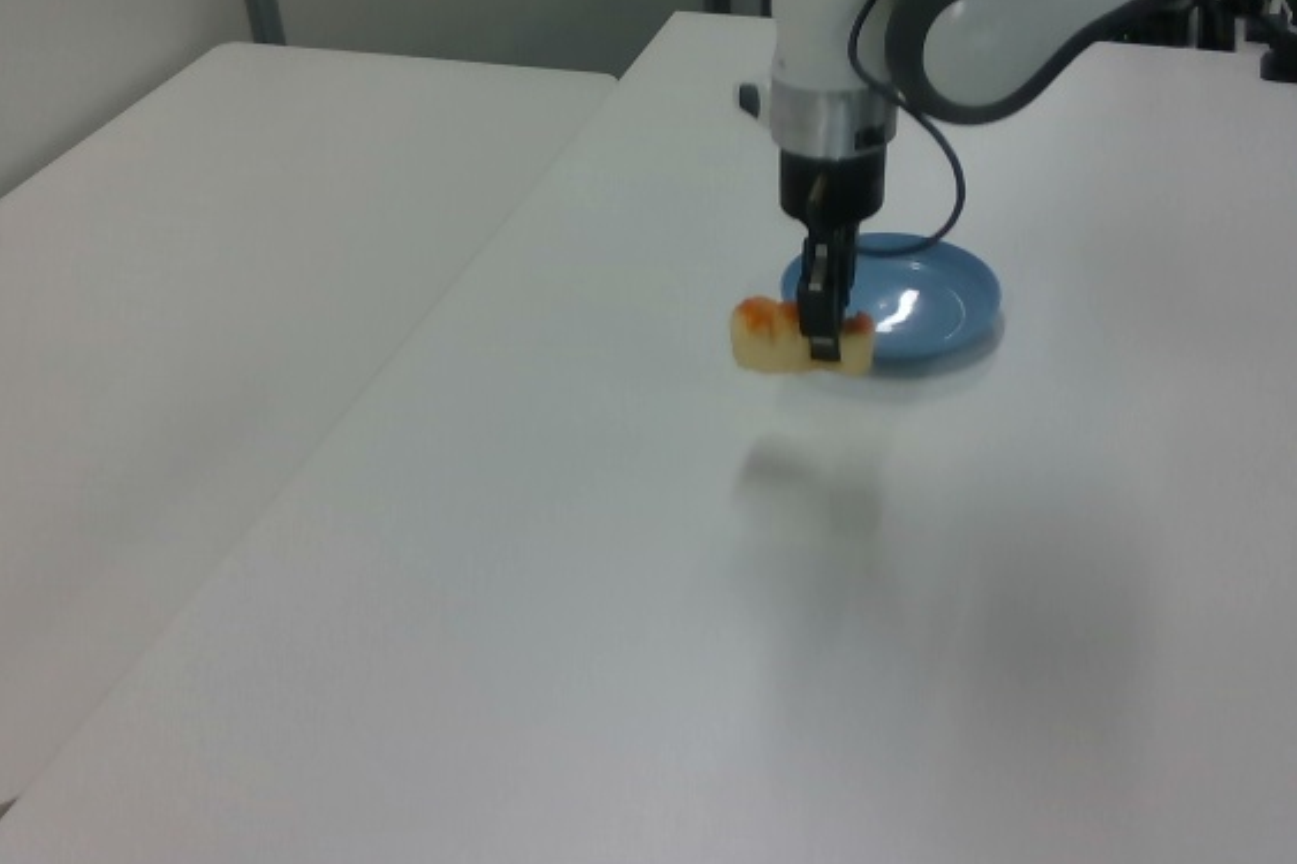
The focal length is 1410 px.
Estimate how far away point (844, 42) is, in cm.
90.6
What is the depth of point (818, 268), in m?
0.990
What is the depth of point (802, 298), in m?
0.991
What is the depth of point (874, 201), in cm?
98.2
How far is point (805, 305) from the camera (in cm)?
99.9
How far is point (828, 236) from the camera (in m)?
0.986
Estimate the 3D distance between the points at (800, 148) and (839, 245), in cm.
8.5
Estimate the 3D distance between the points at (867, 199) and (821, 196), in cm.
3.3
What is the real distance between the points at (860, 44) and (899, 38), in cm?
8.1
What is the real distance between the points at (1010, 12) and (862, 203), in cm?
20.6
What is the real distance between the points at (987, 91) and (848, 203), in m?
0.171
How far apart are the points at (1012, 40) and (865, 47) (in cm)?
13.1
